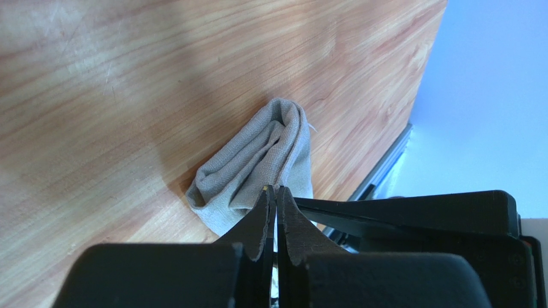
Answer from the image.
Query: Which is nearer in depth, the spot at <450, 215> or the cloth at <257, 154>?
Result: the spot at <450, 215>
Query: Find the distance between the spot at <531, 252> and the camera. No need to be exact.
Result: 13 cm
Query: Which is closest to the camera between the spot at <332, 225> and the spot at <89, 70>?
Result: the spot at <89, 70>
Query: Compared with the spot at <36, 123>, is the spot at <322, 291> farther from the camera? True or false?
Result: false
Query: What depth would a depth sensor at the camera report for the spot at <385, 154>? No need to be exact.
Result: 59 cm
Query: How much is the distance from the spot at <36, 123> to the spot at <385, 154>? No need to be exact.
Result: 59 cm
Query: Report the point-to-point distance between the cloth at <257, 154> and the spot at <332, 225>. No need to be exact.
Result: 7 cm
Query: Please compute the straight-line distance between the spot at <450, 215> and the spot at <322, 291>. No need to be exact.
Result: 14 cm
